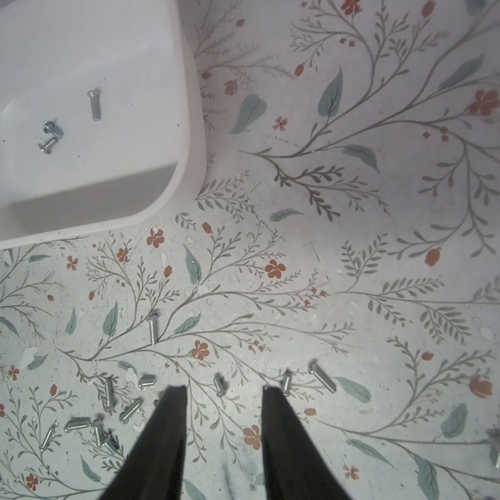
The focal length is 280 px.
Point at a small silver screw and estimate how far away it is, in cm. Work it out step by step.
Pixel: (135, 405)
Opposite edges: (120, 421), (141, 397)
Apparent size = √((141 - 120)² + (421 - 397)²) = 32 px
True size ≈ 2.7 cm
Distance from the camera = focal length × true size / apparent size = 280 × 2.7 / 32 = 23.6 cm
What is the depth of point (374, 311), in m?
0.193
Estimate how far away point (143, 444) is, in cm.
6.9
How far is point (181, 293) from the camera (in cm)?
23.7
